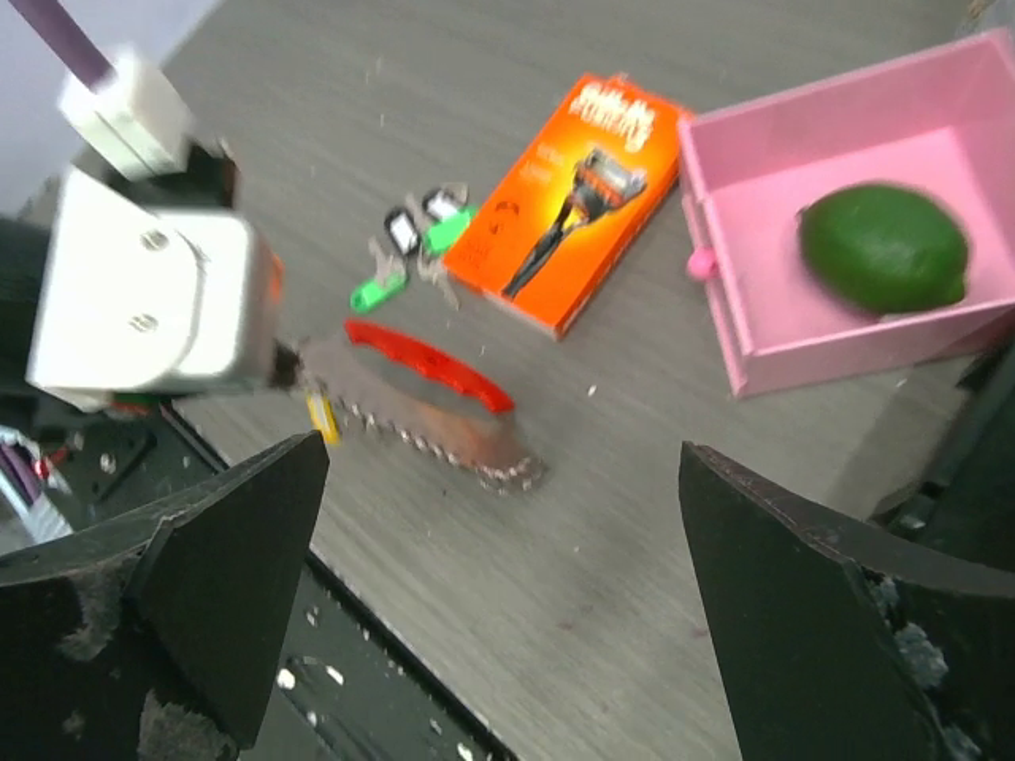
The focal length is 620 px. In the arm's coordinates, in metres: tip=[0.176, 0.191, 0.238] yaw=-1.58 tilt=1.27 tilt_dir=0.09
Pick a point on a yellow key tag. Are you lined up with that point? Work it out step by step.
Yellow key tag: at (322, 419)
Where the gripper would land, going straight down: (620, 553)
Gap right in the image ≈ -0.186 m
Gap up in the image ≈ 0.086 m
Image right, in the arm's axes = (cos(yaw), sin(yaw)) = (cos(-1.58), sin(-1.58)) = (-0.009, -1.000)
Image up, in the arm's axes = (-sin(yaw), cos(yaw)) = (1.000, -0.009)
Move = gap right × image right + gap up × image up = -0.186 × (-0.009, -1.000) + 0.086 × (1.000, -0.009) = (0.088, 0.185) m
Target = tip + move = (0.176, 0.191) + (0.088, 0.185) = (0.264, 0.376) m
Length of the move = √(0.088² + 0.185²) = 0.205 m
Lined up (within 0.02 m)? 0.205 ≥ 0.02, so no
